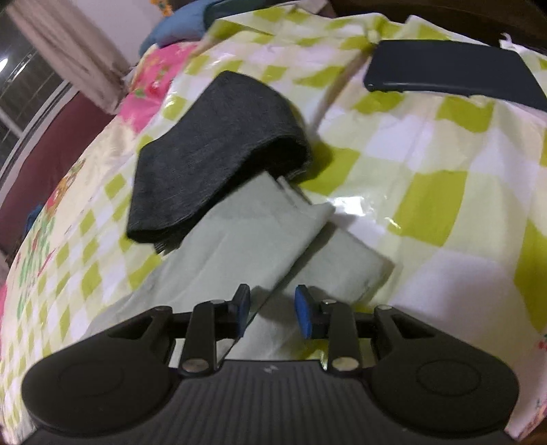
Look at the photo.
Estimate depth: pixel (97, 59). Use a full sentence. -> The range from the camera to pixel (97, 59) is 131.2 cm.
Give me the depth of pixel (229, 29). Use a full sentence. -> Seen from the camera, pixel (229, 29) lies at a depth of 42.1 cm.
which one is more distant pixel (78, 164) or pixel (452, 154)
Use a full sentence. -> Between pixel (78, 164) and pixel (452, 154), the one lying at greater depth is pixel (78, 164).
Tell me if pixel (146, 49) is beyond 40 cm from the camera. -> yes
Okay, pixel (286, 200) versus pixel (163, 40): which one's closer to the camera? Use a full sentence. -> Comparing pixel (286, 200) with pixel (163, 40), the nearer to the camera is pixel (286, 200).
